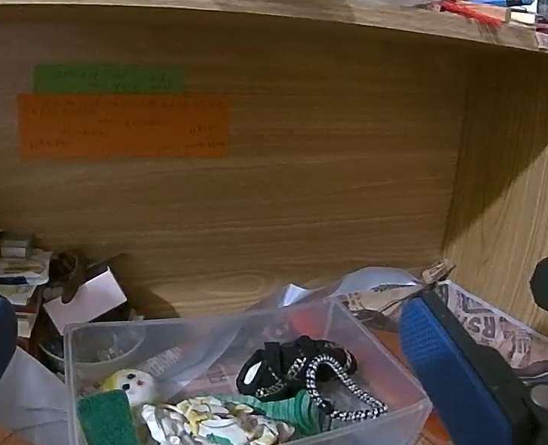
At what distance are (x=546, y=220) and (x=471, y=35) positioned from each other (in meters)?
0.279

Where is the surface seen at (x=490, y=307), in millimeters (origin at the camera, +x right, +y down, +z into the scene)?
(275, 113, 537)

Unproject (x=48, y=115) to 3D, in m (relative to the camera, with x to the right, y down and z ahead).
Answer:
(-0.207, -0.096, 0.383)

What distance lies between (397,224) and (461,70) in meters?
0.213

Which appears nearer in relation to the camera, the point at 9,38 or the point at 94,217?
the point at 9,38

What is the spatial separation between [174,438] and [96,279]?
179 millimetres

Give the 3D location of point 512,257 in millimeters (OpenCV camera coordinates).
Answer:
(286, 48, 502)

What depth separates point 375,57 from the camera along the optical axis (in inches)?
19.10

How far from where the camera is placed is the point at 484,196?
21.32 inches

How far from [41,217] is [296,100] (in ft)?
0.938

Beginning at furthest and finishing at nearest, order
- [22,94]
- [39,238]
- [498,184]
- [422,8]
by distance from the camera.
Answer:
[498,184]
[39,238]
[22,94]
[422,8]

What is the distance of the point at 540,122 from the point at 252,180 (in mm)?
329

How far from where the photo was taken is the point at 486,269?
54.5 cm

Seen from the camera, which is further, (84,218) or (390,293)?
(390,293)

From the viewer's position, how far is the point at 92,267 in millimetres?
403

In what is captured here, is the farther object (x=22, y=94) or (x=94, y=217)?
(x=94, y=217)

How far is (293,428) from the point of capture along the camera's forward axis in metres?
0.298

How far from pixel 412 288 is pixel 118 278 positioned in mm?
383

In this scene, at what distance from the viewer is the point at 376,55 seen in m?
0.485

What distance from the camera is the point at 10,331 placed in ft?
0.318

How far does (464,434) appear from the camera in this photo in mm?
84

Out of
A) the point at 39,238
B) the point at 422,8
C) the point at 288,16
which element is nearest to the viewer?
the point at 288,16

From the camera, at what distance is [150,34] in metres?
0.391
